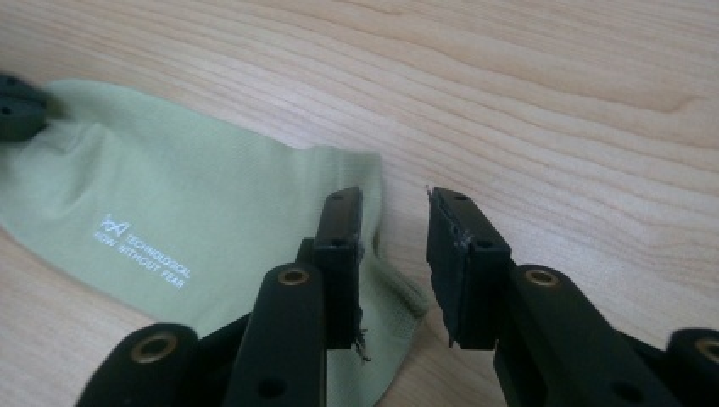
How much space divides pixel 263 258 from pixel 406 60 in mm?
110

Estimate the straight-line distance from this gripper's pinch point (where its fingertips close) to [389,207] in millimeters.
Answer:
32

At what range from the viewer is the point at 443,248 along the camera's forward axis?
0.09m

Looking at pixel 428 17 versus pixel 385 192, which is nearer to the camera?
pixel 385 192

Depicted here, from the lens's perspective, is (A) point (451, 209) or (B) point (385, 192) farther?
(B) point (385, 192)

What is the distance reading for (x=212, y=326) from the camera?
12.7 cm

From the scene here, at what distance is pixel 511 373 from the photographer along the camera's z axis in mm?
67

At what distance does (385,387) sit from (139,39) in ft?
0.64

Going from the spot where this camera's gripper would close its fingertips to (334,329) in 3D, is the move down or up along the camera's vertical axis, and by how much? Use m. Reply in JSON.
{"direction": "down", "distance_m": 0.020}

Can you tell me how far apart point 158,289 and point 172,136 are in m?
0.07

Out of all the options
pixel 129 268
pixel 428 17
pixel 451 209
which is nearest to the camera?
pixel 451 209

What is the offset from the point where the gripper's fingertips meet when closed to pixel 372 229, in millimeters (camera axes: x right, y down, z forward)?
(-4, 4, 27)

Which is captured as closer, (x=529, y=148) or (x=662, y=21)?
(x=529, y=148)

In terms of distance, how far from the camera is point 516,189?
0.475 ft

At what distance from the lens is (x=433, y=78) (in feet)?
0.55

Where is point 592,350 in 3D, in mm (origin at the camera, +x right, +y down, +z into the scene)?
(33, 21, 52)

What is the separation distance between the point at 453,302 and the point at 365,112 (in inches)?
4.01

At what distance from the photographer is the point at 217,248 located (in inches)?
5.48

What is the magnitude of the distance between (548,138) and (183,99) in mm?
161

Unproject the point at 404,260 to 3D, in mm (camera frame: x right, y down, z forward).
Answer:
(17, 21, 136)

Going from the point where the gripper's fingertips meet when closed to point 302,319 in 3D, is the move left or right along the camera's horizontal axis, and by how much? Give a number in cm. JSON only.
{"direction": "left", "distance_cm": 1.8}

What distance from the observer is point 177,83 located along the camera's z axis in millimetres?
171

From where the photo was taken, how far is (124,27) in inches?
7.32

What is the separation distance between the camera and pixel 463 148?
15.2cm

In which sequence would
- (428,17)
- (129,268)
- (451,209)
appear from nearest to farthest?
(451,209) < (129,268) < (428,17)

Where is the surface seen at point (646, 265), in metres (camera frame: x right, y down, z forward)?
(0.104, 0.023, 0.132)

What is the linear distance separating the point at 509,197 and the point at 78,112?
0.19 meters
